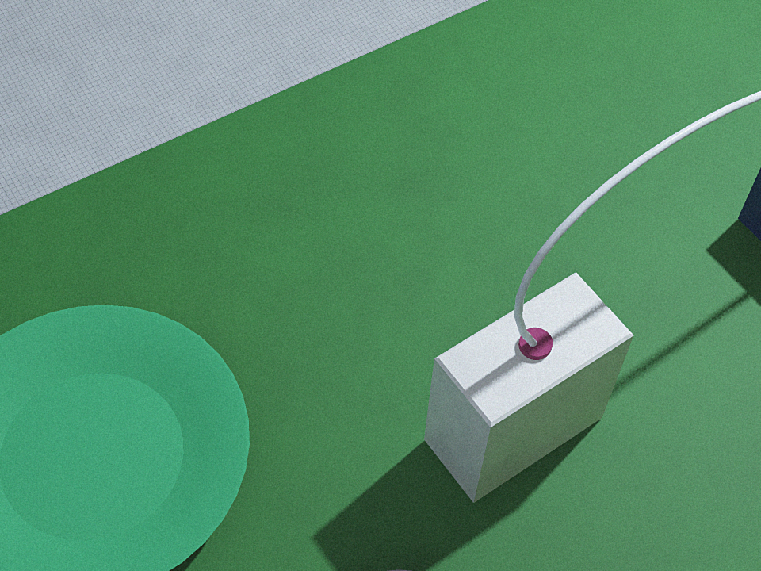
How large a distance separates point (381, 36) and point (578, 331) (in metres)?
1.488

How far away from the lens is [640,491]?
36.70 inches

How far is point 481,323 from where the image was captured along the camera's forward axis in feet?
3.294

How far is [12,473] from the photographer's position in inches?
36.30

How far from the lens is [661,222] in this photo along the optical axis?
1060 millimetres

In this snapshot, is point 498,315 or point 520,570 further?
point 498,315

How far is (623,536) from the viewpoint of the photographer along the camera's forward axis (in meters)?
0.913

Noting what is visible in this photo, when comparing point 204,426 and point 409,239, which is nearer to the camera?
point 204,426

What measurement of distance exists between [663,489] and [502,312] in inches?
7.23

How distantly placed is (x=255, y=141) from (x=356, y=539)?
0.365 m

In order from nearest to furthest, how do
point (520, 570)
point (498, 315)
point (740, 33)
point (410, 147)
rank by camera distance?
point (520, 570) < point (498, 315) < point (410, 147) < point (740, 33)

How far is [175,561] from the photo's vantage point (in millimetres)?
872

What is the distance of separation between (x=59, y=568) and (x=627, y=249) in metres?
0.502

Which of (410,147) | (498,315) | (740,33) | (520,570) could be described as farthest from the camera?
(740,33)

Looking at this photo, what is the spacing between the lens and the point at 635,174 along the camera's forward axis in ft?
3.561

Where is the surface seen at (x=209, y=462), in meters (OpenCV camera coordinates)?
(-0.122, 0.127, 0.922)

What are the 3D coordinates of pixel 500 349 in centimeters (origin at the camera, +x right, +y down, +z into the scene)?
(7.9, 4.2, 84.7)

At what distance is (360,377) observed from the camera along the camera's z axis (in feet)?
3.200

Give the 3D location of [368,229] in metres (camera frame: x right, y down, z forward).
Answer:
(-0.010, -0.045, 1.048)

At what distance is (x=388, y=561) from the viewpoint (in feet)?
2.948

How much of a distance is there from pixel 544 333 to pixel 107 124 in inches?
56.75

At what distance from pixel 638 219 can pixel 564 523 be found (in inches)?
10.93

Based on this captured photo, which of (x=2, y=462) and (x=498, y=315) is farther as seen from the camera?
(x=498, y=315)
